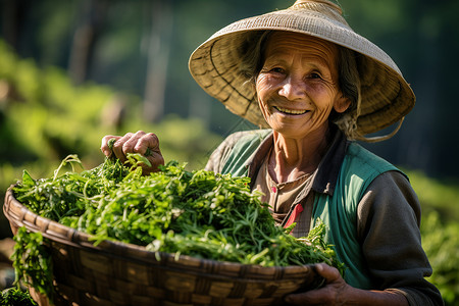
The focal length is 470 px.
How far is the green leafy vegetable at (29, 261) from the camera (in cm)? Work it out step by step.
Edges: (37, 232), (49, 303)
Actual size ≈ 24.0 cm
Size in pixels = √((49 - 37)² + (303 - 232)²) = 72 px
Distance = focal length × actual size / size in pixels = 470 × 24.0 / 72 = 156.7 cm
